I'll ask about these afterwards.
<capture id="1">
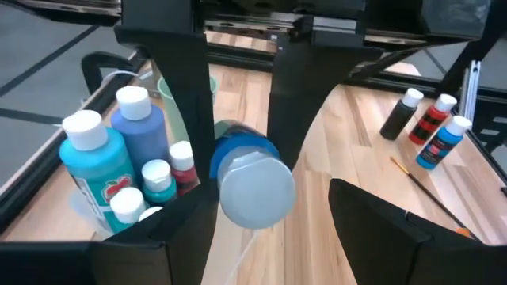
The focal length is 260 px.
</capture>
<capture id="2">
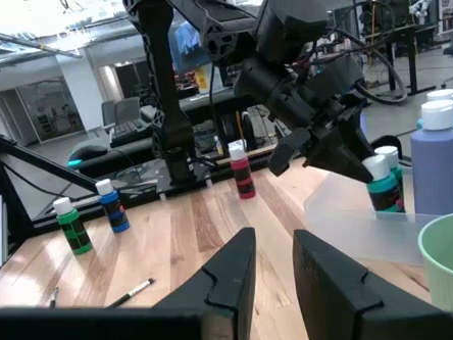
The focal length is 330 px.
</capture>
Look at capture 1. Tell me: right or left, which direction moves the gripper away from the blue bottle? right
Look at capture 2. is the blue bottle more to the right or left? right
